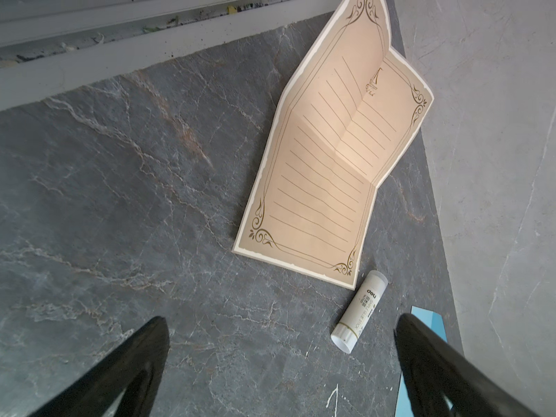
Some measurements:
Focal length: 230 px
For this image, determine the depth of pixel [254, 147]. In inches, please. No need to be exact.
8 in
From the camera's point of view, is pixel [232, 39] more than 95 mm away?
yep
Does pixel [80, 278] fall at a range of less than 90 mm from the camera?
nope
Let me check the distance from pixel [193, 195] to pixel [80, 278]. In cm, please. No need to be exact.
8 cm
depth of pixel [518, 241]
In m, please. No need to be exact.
0.43 m
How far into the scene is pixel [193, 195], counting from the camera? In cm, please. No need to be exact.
17 cm
